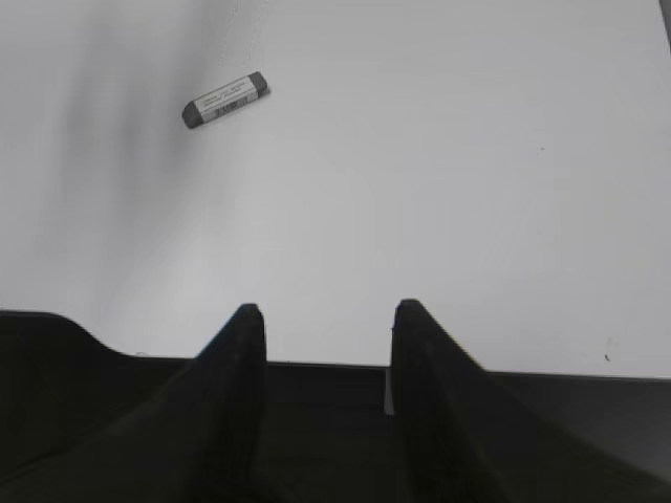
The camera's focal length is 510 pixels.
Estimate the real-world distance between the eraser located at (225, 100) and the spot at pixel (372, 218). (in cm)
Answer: 13.6 cm
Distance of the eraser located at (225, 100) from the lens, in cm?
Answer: 36.9 cm
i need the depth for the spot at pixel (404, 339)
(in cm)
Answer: 10.5 cm
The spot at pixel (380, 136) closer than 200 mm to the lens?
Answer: nope
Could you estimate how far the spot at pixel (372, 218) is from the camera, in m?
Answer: 0.350 m
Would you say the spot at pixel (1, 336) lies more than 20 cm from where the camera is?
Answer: yep
